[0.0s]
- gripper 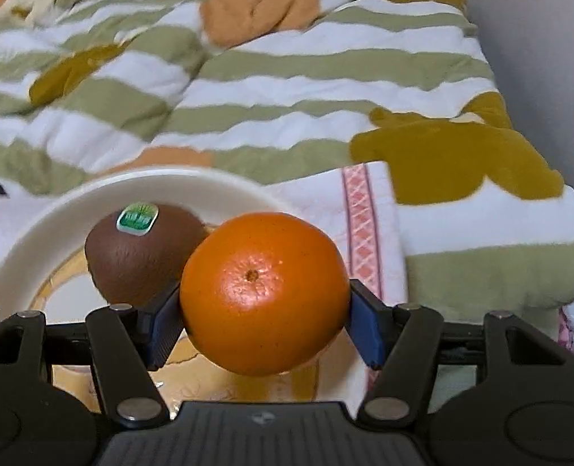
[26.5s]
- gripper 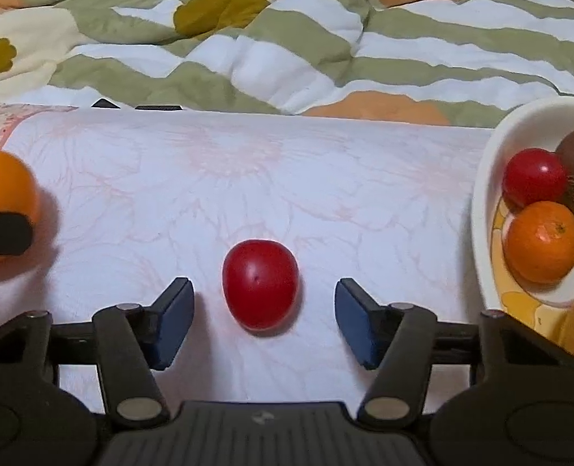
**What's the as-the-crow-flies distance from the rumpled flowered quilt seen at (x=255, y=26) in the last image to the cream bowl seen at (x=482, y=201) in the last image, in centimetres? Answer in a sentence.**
In the real scene, the rumpled flowered quilt seen at (x=255, y=26) in the last image and the cream bowl seen at (x=482, y=201) in the last image are separated by 41.1 centimetres, point to point.

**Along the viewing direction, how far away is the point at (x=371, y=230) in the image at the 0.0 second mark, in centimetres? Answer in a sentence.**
Seen from the camera, the point at (x=371, y=230) in the image at the 0.0 second mark lies at a depth of 24.5 centimetres.

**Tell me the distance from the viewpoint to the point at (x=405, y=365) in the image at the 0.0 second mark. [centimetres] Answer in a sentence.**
From where the picture was taken, the point at (x=405, y=365) in the image at the 0.0 second mark is about 7.5 centimetres away.

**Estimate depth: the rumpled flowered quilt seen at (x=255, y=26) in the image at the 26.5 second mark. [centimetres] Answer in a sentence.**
The distance from the camera to the rumpled flowered quilt seen at (x=255, y=26) in the image at the 26.5 second mark is 47.1 centimetres.

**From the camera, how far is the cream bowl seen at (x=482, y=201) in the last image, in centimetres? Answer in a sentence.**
From where the picture was taken, the cream bowl seen at (x=482, y=201) in the last image is about 15.7 centimetres away.

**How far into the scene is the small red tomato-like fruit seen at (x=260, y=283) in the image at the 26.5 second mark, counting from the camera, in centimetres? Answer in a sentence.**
The estimated depth of the small red tomato-like fruit seen at (x=260, y=283) in the image at the 26.5 second mark from the camera is 15.4 centimetres.

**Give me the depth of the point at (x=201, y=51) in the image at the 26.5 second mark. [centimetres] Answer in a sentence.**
The point at (x=201, y=51) in the image at the 26.5 second mark has a depth from the camera of 46.5 centimetres.

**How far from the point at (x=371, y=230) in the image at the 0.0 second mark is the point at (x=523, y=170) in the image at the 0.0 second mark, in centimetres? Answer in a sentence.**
The distance separating the point at (x=523, y=170) in the image at the 0.0 second mark and the point at (x=371, y=230) in the image at the 0.0 second mark is roughly 21.8 centimetres.

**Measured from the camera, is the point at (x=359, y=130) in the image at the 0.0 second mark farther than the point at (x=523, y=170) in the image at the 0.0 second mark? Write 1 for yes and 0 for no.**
1

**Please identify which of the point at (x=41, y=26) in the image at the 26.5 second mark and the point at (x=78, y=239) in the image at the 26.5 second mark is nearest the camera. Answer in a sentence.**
Out of the point at (x=41, y=26) in the image at the 26.5 second mark and the point at (x=78, y=239) in the image at the 26.5 second mark, closest to the camera is the point at (x=78, y=239) in the image at the 26.5 second mark.

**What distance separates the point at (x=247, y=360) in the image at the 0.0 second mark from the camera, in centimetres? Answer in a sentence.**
From where the picture was taken, the point at (x=247, y=360) in the image at the 0.0 second mark is about 11.7 centimetres away.

